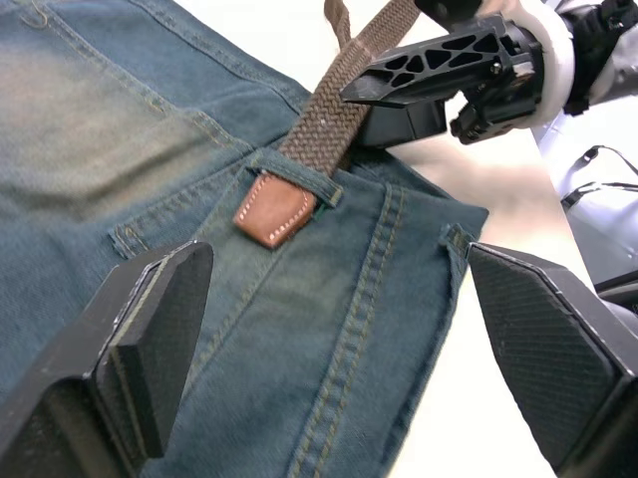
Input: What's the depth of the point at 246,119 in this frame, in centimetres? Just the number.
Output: 27.8
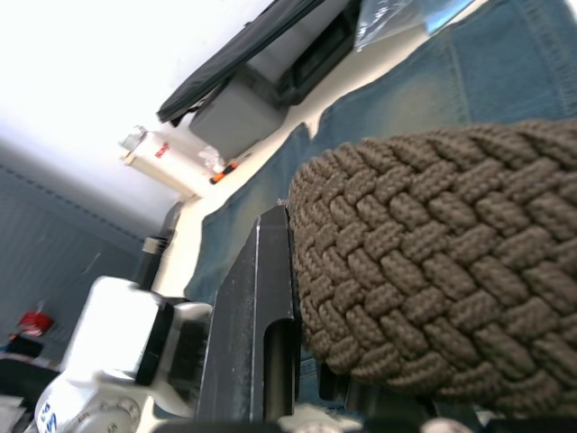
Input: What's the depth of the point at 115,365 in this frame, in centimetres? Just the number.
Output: 15.0
